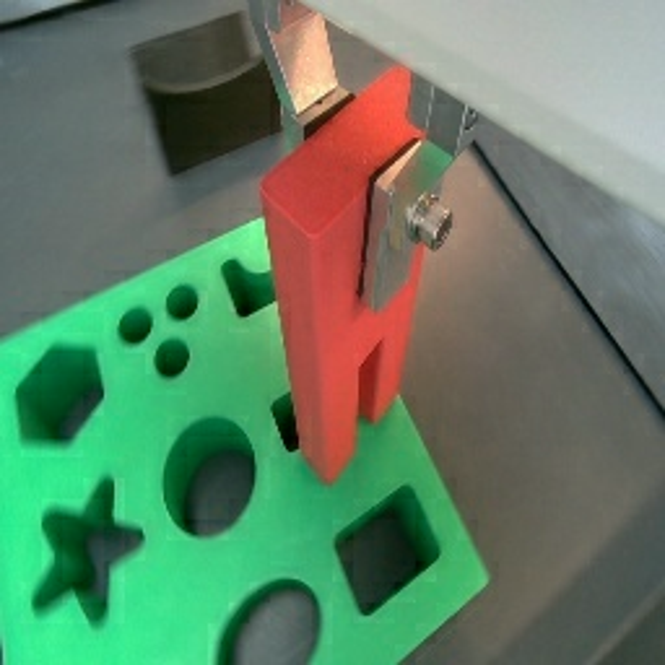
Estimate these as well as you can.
how far away is pixel <29, 409> from the camera in this shot
In cm, please.
Answer: approx. 25.6 centimeters
What's the z-distance of pixel <268, 539> from the camera, in cm?
Answer: approx. 22.1 centimeters
Relative to the camera, is pixel <315, 328> nearer than pixel <292, 424>?
Answer: yes
What's the depth to pixel <440, 593>, in cm?
Answer: approx. 21.6 centimeters
Which of pixel <177, 138> and pixel <58, 629> is at the front, depth-wise?
Answer: pixel <58, 629>
how far pixel <29, 409> from pixel <292, 424>
In cm, please.
Answer: approx. 16.8 centimeters
I want to know how far pixel <315, 328> is from pixel <177, 138>. In cm, please.
Answer: approx. 28.8 centimeters
Calculate the distance from pixel <58, 629> to pixel <268, 539>. In cm, please.
Answer: approx. 10.7 centimeters
